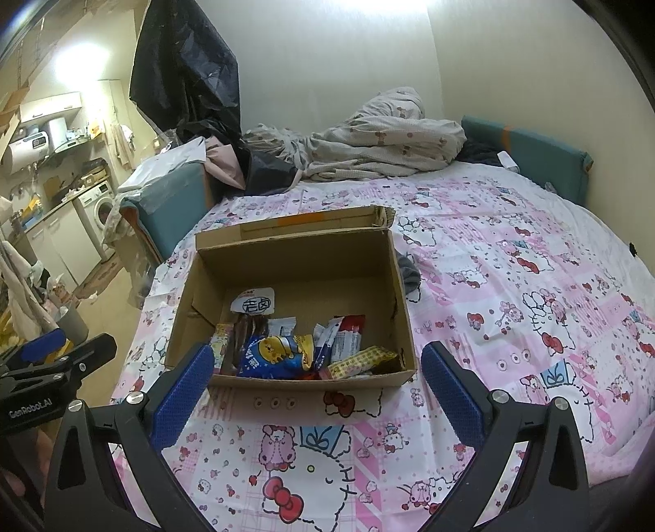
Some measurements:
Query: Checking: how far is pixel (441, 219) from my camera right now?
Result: 57.6 centimeters.
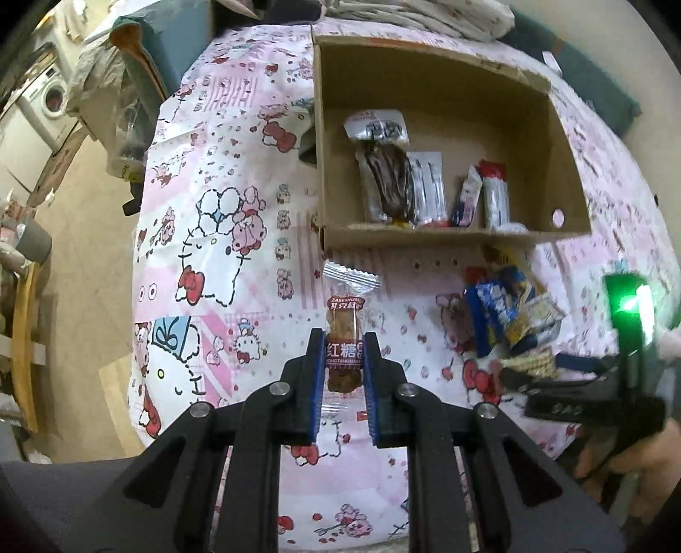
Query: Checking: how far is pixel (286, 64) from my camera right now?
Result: 36.7 centimeters.
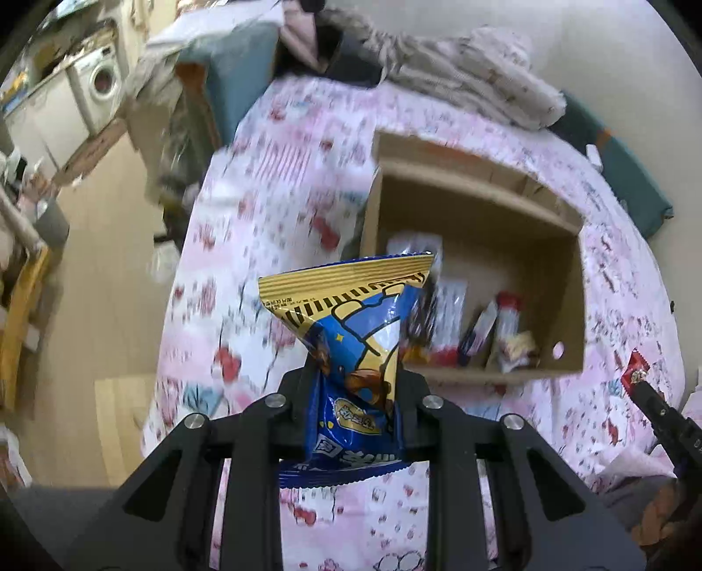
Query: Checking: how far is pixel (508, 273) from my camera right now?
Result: 34.4 centimeters.
